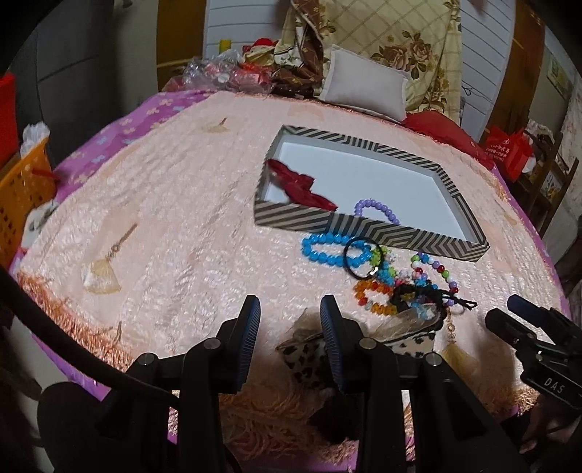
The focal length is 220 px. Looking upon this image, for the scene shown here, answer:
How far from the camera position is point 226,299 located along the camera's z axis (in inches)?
7.30

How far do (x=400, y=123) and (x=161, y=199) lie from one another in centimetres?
95.4

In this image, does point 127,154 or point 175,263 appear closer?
point 175,263

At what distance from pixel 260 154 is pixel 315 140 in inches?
4.14

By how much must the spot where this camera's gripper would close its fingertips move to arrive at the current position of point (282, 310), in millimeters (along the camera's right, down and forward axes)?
(-7, 22, 56)

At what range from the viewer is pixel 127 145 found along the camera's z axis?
1.191ft

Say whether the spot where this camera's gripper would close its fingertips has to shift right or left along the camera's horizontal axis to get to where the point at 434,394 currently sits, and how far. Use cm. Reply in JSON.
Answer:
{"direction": "right", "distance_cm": 4.4}

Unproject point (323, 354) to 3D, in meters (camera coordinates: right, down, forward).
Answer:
(0.024, 0.080, 0.147)

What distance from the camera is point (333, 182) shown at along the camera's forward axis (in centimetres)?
31.8

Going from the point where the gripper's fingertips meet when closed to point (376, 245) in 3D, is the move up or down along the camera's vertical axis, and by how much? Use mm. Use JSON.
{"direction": "up", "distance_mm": 33}

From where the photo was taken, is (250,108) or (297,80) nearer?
(250,108)

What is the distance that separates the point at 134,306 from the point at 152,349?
1.85 inches

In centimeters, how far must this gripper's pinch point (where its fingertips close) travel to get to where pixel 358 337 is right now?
5.6

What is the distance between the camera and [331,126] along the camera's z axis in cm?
50.0

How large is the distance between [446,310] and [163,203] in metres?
0.358

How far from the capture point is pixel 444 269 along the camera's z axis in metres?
0.232

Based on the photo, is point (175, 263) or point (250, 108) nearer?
point (175, 263)

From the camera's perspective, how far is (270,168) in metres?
0.279

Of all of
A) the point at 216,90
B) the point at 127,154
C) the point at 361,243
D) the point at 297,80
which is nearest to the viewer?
the point at 361,243

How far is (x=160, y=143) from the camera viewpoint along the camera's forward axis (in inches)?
14.23

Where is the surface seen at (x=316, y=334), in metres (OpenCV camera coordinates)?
(0.018, 0.064, 0.148)

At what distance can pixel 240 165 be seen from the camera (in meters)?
0.326

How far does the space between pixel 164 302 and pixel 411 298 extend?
0.234 m

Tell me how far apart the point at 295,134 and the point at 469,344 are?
0.418 m

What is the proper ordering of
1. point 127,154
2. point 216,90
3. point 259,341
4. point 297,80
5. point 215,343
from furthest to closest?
point 297,80 > point 216,90 > point 127,154 > point 259,341 > point 215,343

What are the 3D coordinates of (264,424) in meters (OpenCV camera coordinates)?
(-0.019, 0.129, 0.122)

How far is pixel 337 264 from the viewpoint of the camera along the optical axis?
22.4 centimetres
